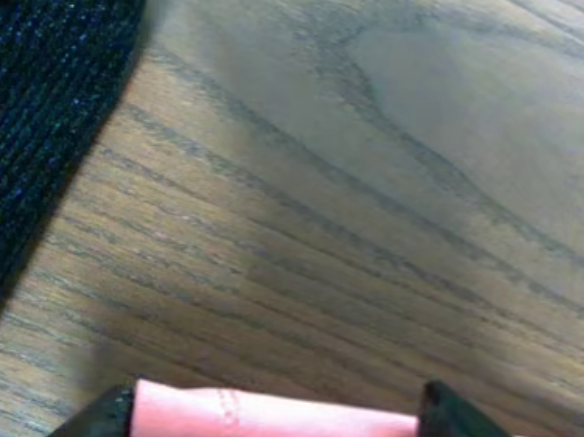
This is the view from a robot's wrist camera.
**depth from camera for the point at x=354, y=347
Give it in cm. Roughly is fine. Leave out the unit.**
12

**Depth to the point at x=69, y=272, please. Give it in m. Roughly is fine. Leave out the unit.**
0.11

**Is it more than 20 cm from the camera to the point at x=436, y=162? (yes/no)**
no

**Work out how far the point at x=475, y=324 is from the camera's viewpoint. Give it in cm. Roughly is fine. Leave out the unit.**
13

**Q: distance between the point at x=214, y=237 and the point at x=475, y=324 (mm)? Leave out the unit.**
71

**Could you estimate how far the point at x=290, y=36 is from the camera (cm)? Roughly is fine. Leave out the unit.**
15

